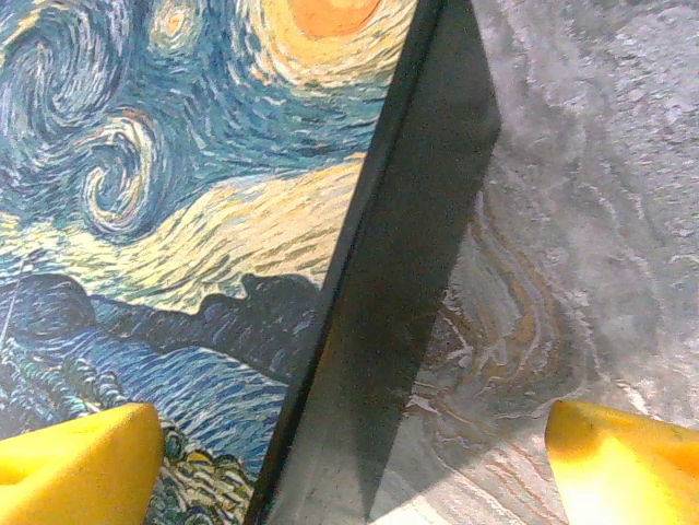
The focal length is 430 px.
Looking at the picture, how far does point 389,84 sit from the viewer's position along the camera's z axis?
3.06 inches

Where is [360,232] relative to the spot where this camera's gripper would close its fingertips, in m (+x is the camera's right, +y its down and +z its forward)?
(0.001, -0.041, -0.008)

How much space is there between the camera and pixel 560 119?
0.147 meters

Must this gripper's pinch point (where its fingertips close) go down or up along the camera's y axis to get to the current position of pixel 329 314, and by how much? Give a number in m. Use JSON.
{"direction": "up", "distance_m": 0.025}

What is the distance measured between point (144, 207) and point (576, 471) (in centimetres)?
11.5

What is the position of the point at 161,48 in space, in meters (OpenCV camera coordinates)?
(-0.048, -0.055, 0.108)

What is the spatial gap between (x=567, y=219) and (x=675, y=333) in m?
0.046

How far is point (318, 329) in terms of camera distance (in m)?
0.084

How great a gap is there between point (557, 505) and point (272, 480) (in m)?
0.098

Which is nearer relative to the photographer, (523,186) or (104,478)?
(104,478)

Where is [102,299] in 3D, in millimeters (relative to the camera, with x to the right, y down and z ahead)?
(-64, 9, 109)

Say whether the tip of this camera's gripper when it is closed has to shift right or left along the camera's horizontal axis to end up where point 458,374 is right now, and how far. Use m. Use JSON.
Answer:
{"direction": "right", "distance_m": 0.037}

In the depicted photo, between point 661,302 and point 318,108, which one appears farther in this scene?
point 661,302

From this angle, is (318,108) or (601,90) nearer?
(318,108)

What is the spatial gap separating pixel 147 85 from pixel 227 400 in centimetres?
8.1

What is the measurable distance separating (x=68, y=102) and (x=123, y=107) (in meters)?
0.024

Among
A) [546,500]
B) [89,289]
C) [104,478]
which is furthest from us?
[546,500]

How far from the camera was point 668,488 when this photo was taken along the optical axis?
0.199 ft

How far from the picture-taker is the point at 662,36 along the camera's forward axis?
0.448 ft

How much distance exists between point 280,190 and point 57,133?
8.5 cm

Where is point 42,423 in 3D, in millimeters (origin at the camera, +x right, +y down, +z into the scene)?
(-81, 42, 110)

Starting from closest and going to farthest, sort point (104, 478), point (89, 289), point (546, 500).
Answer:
point (104, 478) < point (89, 289) < point (546, 500)

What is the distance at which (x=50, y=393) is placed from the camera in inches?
4.38

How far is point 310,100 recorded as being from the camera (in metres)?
0.085

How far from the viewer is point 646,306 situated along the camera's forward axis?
12.8 cm

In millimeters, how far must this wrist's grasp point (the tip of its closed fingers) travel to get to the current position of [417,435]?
69

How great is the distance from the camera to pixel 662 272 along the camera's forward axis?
128 mm
